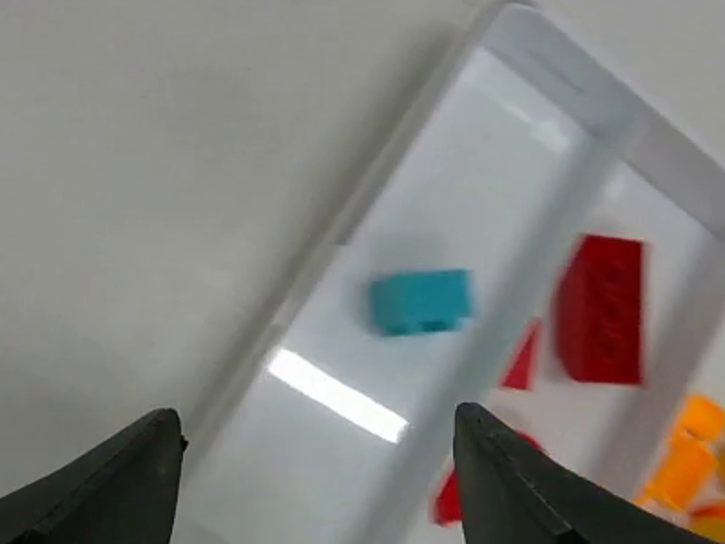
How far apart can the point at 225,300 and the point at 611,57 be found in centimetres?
22.0

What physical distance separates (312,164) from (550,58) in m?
0.112

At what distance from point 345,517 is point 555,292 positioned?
0.439 feet

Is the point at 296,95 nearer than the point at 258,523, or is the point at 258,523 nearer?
the point at 258,523

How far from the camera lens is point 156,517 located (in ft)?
0.406

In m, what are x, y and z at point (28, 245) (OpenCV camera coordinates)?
(-0.128, -0.010, 0.271)

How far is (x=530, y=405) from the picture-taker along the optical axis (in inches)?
12.41

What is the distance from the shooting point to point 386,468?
293 mm

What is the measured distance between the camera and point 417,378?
30.2 cm

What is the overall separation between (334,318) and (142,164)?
0.099m

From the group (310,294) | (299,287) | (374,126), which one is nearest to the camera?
(310,294)

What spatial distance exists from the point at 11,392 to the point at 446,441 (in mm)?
171

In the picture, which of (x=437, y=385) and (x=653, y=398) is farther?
(x=653, y=398)

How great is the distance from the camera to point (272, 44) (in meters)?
0.309

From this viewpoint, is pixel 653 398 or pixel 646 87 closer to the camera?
pixel 653 398

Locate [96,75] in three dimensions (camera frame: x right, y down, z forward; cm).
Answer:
(-10.5, -7.7, 28.6)

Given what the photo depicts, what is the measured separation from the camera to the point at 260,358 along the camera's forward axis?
286mm

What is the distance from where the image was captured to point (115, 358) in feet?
0.902

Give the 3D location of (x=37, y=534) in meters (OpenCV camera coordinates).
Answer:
(-0.038, 0.031, 0.080)

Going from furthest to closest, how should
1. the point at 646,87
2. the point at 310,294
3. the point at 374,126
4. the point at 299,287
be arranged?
the point at 646,87
the point at 374,126
the point at 299,287
the point at 310,294

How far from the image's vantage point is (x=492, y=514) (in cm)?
11.1

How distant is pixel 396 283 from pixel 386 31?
0.122 m

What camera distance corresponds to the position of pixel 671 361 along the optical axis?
33.3 cm
